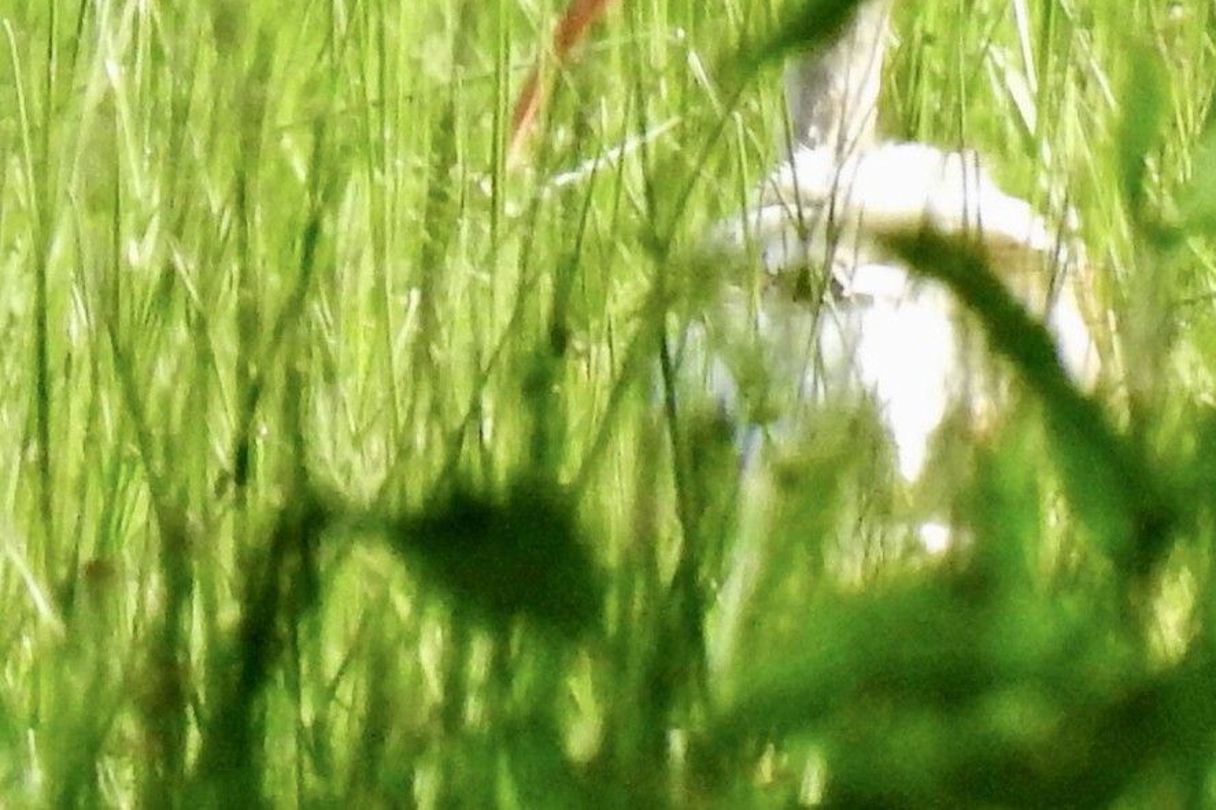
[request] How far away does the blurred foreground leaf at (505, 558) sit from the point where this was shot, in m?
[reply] 0.886
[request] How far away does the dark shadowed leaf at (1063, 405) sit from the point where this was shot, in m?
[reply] 0.891
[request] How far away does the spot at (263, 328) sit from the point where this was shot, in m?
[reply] 1.088
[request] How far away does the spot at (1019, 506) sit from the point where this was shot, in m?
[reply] 0.902
